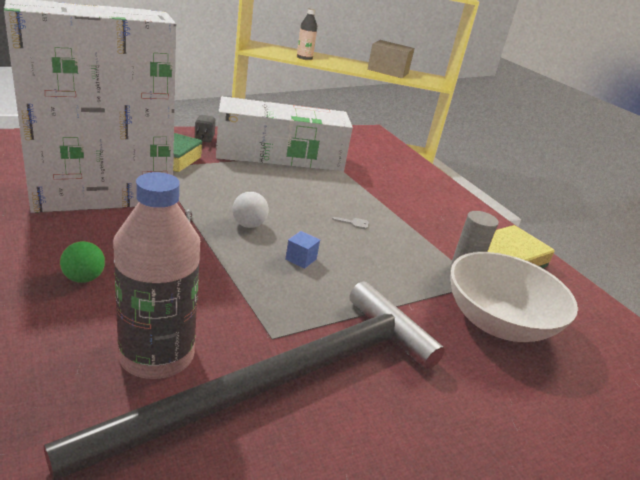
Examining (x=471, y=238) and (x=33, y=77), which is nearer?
(x=33, y=77)

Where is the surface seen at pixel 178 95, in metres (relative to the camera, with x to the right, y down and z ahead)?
(-0.850, -0.868, 3.287)

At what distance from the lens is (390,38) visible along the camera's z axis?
13.724 feet

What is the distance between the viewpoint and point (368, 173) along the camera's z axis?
88.4 centimetres

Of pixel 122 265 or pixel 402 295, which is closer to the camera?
pixel 122 265

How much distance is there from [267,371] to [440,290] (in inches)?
10.31

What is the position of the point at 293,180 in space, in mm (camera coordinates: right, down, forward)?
(-39, -89, 814)

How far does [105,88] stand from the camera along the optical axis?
0.592 metres

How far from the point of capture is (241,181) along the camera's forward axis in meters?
0.784

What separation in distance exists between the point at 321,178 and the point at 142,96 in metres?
0.308

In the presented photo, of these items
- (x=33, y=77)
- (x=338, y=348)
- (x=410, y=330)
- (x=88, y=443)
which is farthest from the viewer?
(x=33, y=77)

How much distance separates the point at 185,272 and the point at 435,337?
0.273 metres

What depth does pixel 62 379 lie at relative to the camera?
437mm

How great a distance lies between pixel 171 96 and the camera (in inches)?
24.60

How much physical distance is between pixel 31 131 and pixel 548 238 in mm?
2356

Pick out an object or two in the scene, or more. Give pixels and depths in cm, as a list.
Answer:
- cylinder (476,234): 62.9 cm
- box (91,100): 59.3 cm

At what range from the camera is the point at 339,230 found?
708mm

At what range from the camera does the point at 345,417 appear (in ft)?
1.477
